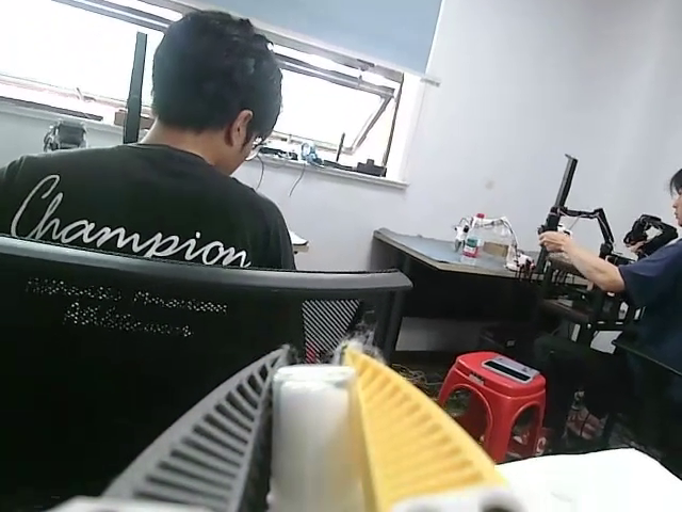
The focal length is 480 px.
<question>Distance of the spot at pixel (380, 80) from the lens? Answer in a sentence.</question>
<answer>The spot at pixel (380, 80) is at a depth of 201 cm.</answer>
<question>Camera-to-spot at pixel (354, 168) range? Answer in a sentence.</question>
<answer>In this image, the depth of the spot at pixel (354, 168) is roughly 207 cm.</answer>
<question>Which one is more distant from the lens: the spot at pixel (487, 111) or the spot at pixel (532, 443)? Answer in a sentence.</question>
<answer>Depth comparison of the spot at pixel (487, 111) and the spot at pixel (532, 443): the farther is the spot at pixel (487, 111).</answer>
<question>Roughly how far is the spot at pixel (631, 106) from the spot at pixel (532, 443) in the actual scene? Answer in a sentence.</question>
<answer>The Euclidean distance from the spot at pixel (631, 106) to the spot at pixel (532, 443) measures 180 cm.</answer>
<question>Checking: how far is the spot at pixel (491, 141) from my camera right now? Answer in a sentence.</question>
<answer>The spot at pixel (491, 141) lies at roughly 222 cm from the camera.</answer>
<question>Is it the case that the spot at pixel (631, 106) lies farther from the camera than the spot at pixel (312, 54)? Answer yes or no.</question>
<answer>yes</answer>
